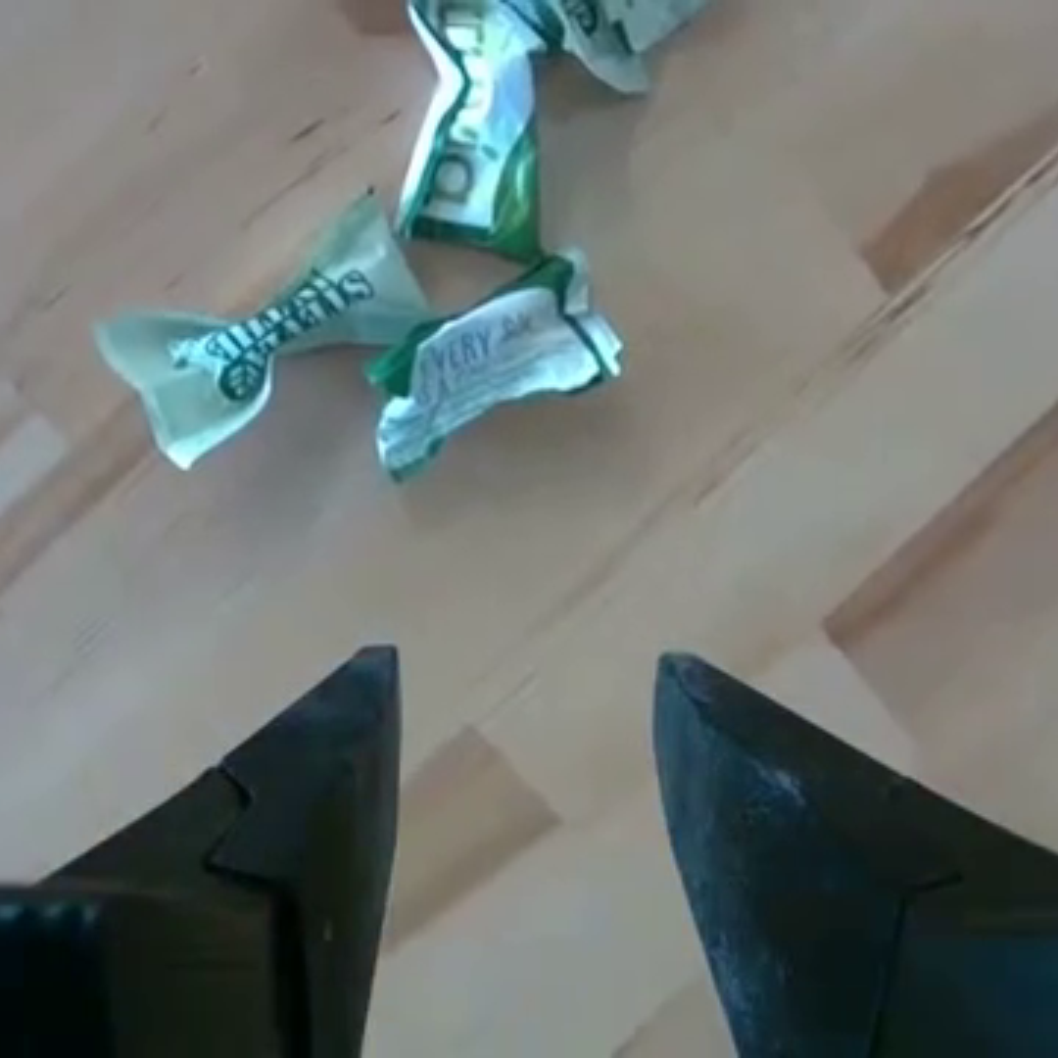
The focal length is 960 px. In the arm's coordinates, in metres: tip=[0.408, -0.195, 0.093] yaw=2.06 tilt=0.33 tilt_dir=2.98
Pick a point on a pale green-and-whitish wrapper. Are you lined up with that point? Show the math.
Pale green-and-whitish wrapper: pixel (189, 357)
Going straight down, the gripper lands at: (418, 596)
Offset right in the picture ≈ -0.044 m
Offset up in the picture ≈ 0.046 m
Picture right, in the arm's axes = (cos(yaw), sin(yaw)) = (cos(2.06), sin(2.06)) = (-0.470, 0.883)
Picture up, in the arm's axes = (-sin(yaw), cos(yaw)) = (-0.883, -0.470)
Move = offset right × picture right + offset up × picture up = -0.044 × (-0.470, 0.883) + 0.046 × (-0.883, -0.470) = (-0.020, -0.060) m
Goal = tip + move = (0.408, -0.195) + (-0.020, -0.060) = (0.388, -0.255) m
Distance to move = √((-0.020)² + (-0.060)²) = 0.063 m
Lined up (within 0.02 m)? 0.063 ≥ 0.02, so no
